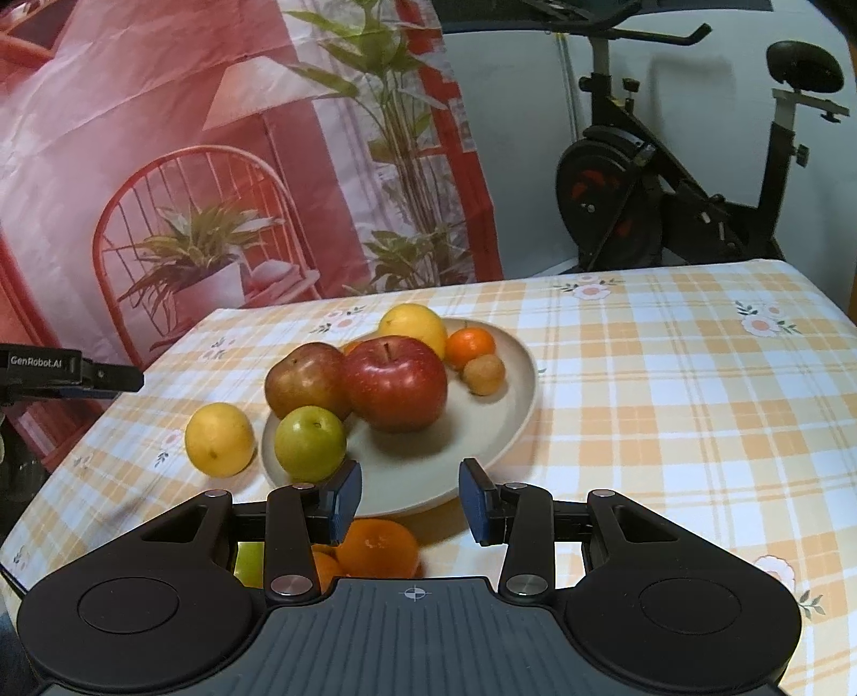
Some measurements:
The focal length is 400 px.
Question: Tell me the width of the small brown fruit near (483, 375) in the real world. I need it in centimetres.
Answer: 3.0 cm.

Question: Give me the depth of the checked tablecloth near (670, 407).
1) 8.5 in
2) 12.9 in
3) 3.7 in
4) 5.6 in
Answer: 1

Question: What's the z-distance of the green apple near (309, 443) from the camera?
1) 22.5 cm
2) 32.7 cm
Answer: 1

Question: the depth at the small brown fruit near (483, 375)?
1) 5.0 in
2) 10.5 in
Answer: 2

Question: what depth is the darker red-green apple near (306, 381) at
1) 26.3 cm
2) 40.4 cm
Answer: 1

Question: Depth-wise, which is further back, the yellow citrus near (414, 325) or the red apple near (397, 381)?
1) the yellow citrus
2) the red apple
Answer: 1

